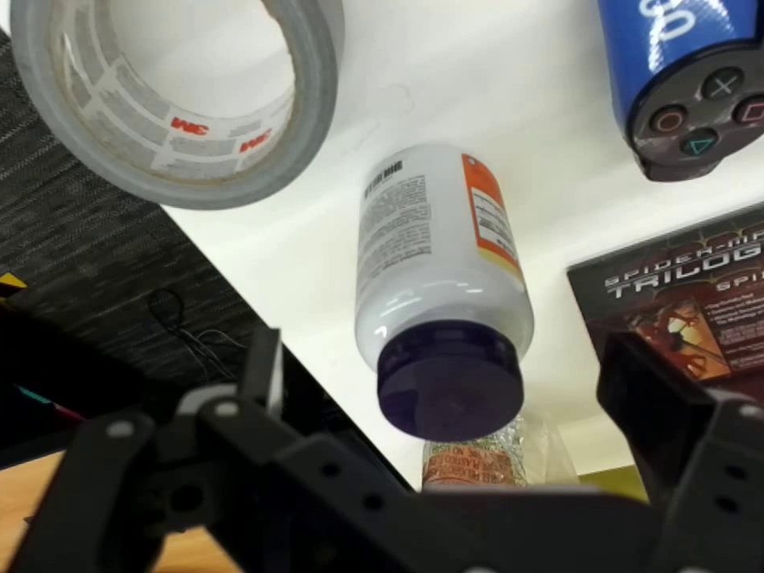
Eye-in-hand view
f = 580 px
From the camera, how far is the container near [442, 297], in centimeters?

roughly 18.4 centimeters

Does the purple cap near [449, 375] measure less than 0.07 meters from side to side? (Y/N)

Y

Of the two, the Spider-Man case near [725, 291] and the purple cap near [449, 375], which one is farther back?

the Spider-Man case

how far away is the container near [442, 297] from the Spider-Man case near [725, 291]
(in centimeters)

roughly 14.3 centimeters

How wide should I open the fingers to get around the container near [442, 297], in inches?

roughly 2.2 inches

